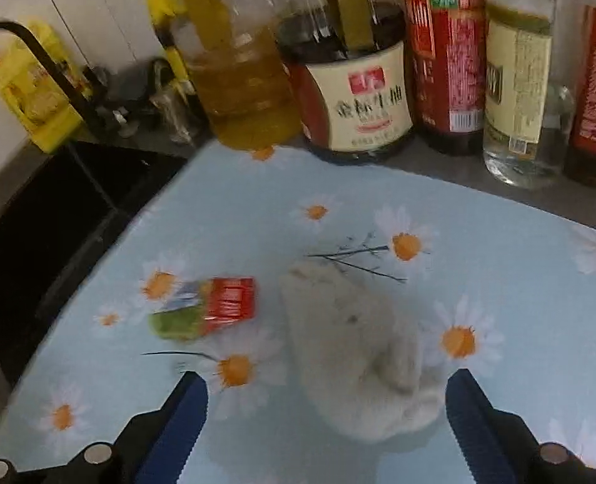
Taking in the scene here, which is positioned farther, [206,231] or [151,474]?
[206,231]

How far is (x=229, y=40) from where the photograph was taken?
0.932 feet

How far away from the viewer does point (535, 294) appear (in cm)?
19.6

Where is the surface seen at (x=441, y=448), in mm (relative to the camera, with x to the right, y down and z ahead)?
(71, 102, 161)

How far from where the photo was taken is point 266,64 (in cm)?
30.3

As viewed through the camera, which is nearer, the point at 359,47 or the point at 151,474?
the point at 151,474

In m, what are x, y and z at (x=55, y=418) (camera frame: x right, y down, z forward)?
(-0.196, 0.133, 0.236)

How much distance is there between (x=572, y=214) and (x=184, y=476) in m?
0.307

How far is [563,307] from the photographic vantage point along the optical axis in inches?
7.26

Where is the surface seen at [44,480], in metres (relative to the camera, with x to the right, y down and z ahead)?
(-0.061, 0.053, 0.062)

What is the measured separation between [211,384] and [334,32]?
245 millimetres

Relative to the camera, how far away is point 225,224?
1.013 ft

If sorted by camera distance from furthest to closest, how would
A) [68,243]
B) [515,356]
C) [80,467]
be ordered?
1. [68,243]
2. [515,356]
3. [80,467]

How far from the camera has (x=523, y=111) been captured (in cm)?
19.6

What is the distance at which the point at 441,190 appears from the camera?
0.267 m

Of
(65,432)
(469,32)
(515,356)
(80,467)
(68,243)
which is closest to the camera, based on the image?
(80,467)

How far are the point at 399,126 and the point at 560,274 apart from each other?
0.532 feet

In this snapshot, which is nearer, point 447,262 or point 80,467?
point 80,467

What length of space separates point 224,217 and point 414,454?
0.750 feet

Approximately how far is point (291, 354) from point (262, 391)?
28 mm

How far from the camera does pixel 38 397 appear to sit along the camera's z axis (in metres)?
0.254

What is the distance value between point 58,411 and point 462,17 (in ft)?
1.317

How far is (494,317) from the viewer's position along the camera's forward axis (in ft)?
0.642
